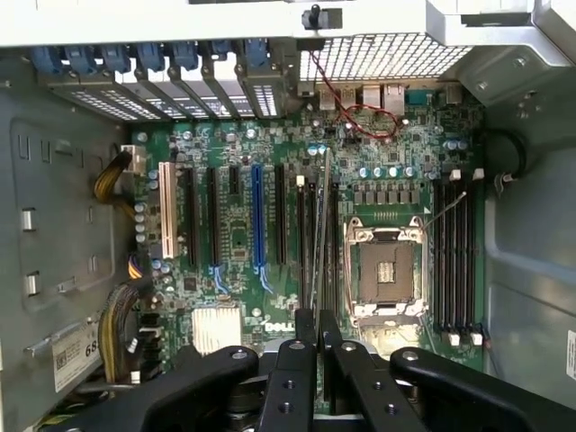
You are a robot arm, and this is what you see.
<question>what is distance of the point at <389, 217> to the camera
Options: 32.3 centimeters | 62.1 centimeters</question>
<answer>32.3 centimeters</answer>
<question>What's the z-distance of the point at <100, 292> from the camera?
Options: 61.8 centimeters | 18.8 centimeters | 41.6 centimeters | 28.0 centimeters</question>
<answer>28.0 centimeters</answer>
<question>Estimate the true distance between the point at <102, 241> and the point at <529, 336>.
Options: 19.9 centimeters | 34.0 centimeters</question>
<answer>34.0 centimeters</answer>
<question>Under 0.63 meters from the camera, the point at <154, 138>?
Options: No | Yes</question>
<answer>Yes</answer>
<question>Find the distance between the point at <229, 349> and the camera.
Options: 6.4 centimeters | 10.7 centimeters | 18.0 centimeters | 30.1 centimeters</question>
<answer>10.7 centimeters</answer>
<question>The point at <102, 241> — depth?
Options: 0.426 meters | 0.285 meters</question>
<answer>0.285 meters</answer>
